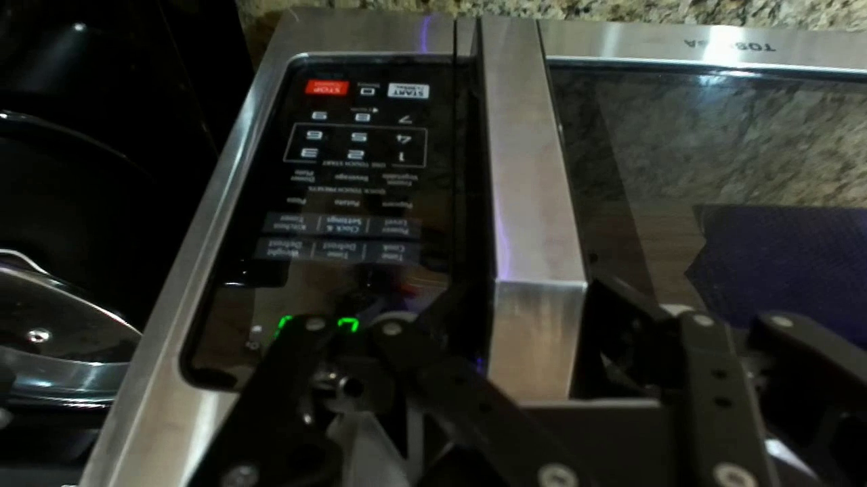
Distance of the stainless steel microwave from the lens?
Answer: 208 mm
